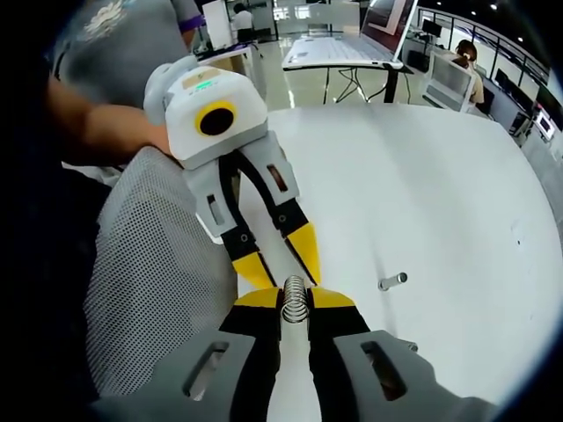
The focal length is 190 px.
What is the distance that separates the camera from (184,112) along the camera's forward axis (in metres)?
0.084

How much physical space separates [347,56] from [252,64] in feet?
5.958

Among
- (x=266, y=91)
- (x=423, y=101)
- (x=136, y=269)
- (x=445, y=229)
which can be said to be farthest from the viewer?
(x=266, y=91)

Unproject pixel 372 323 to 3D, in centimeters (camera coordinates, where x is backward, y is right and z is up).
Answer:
(-17.8, 10.2, -14.2)

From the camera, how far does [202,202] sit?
0.133 m

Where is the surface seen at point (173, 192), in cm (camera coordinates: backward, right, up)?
(-19.9, -14.2, 1.9)

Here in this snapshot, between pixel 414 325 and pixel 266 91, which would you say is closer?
pixel 414 325

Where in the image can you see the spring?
(295, 287)

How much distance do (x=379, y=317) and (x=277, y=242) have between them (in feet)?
0.561

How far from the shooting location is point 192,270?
0.203 meters

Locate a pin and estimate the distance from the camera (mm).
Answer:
[393,280], 163 mm

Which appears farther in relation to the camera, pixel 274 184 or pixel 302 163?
pixel 302 163

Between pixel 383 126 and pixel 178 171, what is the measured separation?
1.390ft

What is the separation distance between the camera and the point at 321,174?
30.7 centimetres

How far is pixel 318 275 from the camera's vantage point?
136 millimetres

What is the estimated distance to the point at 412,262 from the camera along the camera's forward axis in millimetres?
209

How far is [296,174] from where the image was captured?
314 millimetres

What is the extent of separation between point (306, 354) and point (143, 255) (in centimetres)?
21.4

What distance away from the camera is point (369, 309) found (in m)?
0.189
